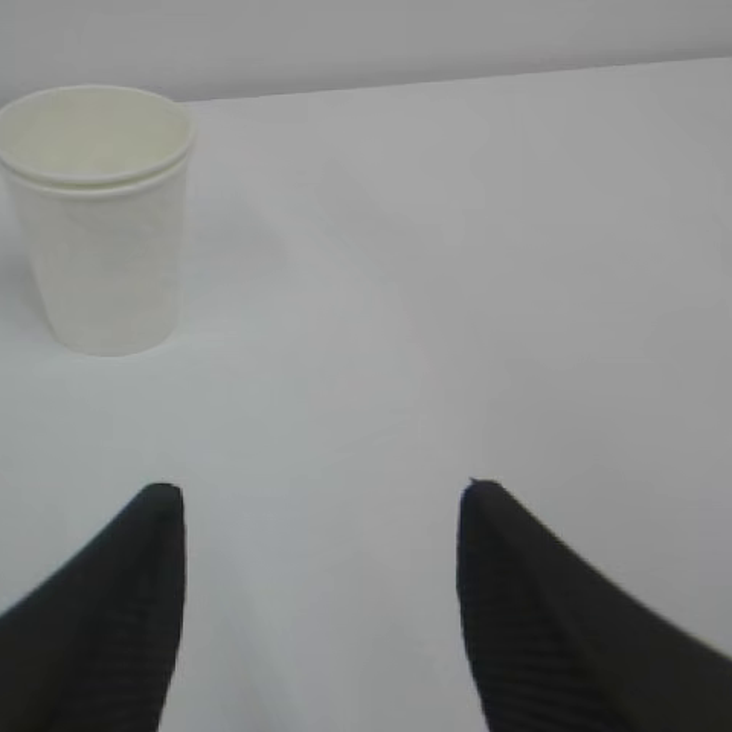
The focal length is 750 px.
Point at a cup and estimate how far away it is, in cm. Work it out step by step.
Location: (92, 159)
Opposite edges: (72, 348), (97, 85)
Apparent size = √((97 - 72)² + (348 - 85)²) = 264 px
True size ≈ 10.3 cm
Distance from the camera = focal length × true size / apparent size = 750 × 10.3 / 264 = 29.3 cm
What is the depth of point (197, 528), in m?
0.249
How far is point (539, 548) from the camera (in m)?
0.094
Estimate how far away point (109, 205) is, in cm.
25.5
